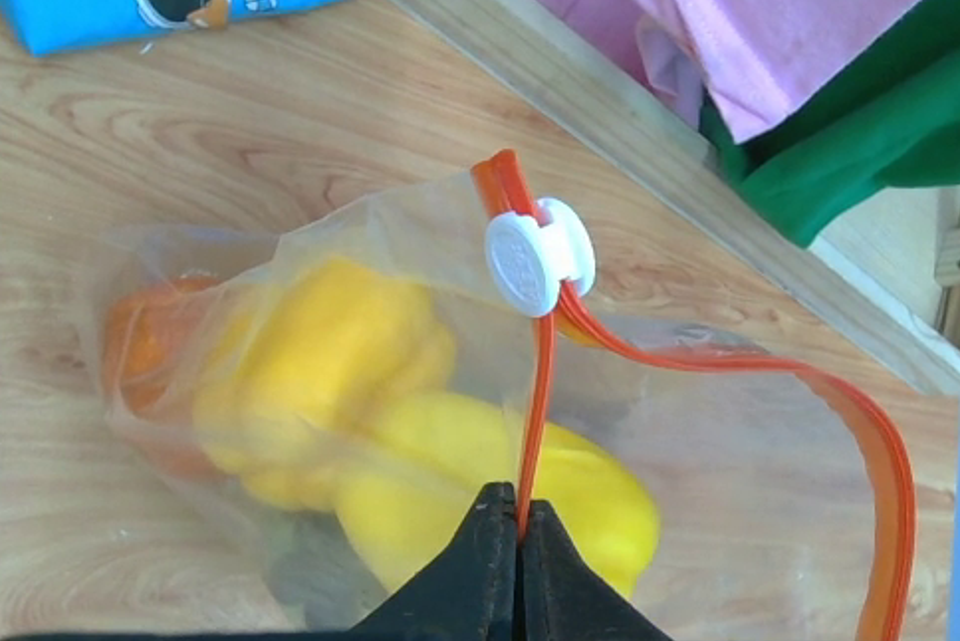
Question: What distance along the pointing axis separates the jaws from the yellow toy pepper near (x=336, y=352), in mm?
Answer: Roughly 71 millimeters ahead of the tips.

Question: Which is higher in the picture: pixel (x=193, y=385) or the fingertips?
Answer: In the picture, pixel (x=193, y=385) appears higher than the fingertips.

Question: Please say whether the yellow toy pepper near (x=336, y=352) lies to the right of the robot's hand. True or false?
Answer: false

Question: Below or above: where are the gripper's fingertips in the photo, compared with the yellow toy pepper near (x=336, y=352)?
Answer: The gripper's fingertips appear below the yellow toy pepper near (x=336, y=352) in the photo.

